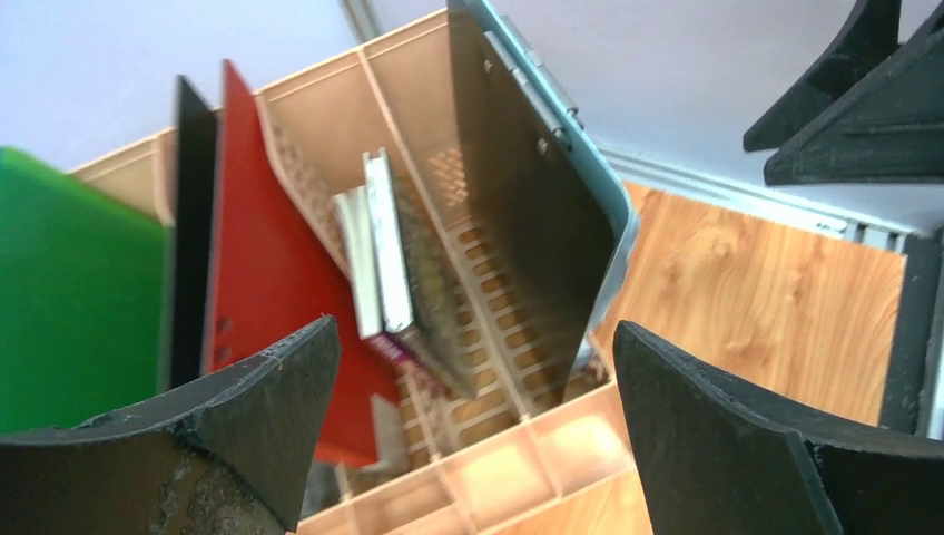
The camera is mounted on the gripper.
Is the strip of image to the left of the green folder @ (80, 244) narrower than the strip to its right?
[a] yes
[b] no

[a] yes

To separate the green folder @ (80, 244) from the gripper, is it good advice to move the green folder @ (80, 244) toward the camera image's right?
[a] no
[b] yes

[a] no

